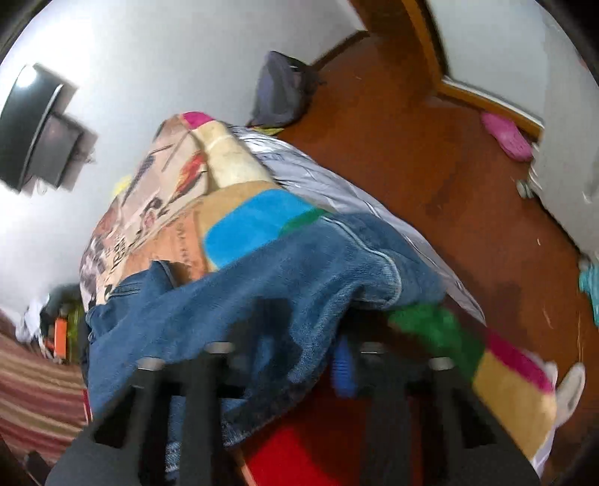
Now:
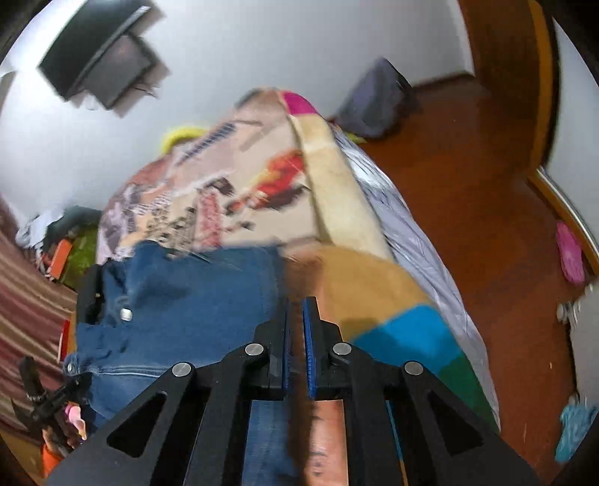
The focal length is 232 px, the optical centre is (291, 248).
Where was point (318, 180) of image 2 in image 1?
[216, 165]
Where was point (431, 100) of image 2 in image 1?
[333, 68]
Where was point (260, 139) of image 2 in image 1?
[173, 157]
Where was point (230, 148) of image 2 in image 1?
[155, 174]
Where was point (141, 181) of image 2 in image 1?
[100, 231]
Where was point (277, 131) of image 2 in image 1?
[183, 144]
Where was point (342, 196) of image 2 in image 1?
[235, 166]
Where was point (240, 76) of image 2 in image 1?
[157, 116]
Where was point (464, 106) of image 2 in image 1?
[363, 60]
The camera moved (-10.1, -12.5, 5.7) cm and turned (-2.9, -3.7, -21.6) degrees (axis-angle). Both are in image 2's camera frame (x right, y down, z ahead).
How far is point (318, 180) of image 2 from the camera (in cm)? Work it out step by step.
Same point in image 1: (216, 165)
Lens distortion: too large to triangulate
Depth ~ 39.0 cm
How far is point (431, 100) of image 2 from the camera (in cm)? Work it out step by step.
Same point in image 1: (333, 68)
Lens distortion: too large to triangulate
Depth ~ 105.3 cm
